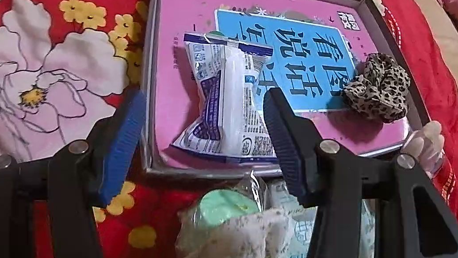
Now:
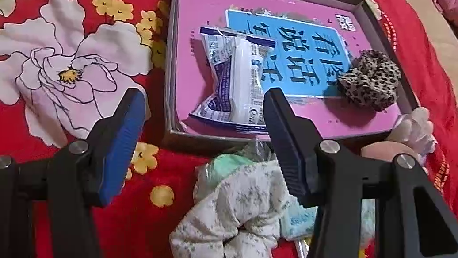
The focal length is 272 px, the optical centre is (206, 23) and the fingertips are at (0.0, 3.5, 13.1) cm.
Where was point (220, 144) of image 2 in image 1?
[208, 181]
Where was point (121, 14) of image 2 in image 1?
[92, 20]
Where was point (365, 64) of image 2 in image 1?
[372, 70]
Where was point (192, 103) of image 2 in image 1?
[175, 130]
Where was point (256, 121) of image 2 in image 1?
[250, 151]
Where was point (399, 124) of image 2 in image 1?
[410, 141]
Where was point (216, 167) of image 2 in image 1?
[204, 211]
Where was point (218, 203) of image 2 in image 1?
out of view
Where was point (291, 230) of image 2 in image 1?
out of view
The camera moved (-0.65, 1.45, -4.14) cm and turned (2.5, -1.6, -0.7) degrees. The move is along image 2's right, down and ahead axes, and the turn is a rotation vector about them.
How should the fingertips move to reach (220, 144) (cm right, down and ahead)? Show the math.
In image 1: (208, 181)
Lens distortion: too large to triangulate
Depth by eye ≈ 18.2 cm
Right of the camera ≈ 1.1 cm
Down from the camera ≈ 8.7 cm
Offset = (right, down, depth) − fingertips = (1.1, 8.7, 18.2) − (0.0, 3.5, 13.1) = (1.1, 5.2, 5.1) cm
If I closed now, would that point be between the fingertips? no
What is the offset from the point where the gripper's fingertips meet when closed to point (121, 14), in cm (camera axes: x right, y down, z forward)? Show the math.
In image 1: (92, 20)
Lens distortion: too large to triangulate
Depth by eye ≈ 25.9 cm
Right of the camera ≈ -8.3 cm
Down from the camera ≈ -0.9 cm
Offset = (right, down, depth) − fingertips = (-8.3, -0.9, 25.9) − (0.0, 3.5, 13.1) = (-8.3, -4.4, 12.8) cm
If I closed now, would that point be between the fingertips? no
